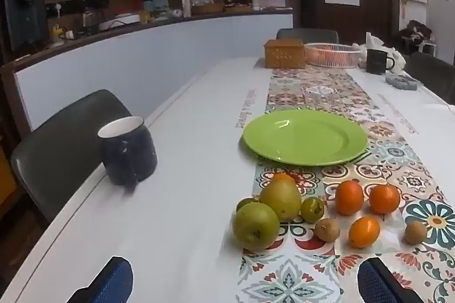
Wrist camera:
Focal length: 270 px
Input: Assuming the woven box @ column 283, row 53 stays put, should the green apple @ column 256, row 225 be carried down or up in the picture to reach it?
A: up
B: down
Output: A
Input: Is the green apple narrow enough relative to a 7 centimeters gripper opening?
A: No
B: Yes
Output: B
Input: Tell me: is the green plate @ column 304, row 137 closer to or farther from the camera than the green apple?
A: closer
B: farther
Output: B
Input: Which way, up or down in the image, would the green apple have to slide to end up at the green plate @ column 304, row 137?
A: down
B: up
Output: B
